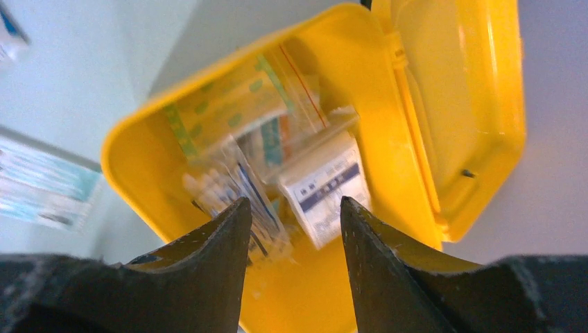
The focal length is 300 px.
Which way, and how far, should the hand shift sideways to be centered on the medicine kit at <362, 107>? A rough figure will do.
right 5 cm
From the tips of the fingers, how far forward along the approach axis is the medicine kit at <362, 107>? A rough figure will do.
9 cm
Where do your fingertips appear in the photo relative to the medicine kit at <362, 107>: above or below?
below
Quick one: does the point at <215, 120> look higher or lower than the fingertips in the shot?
higher
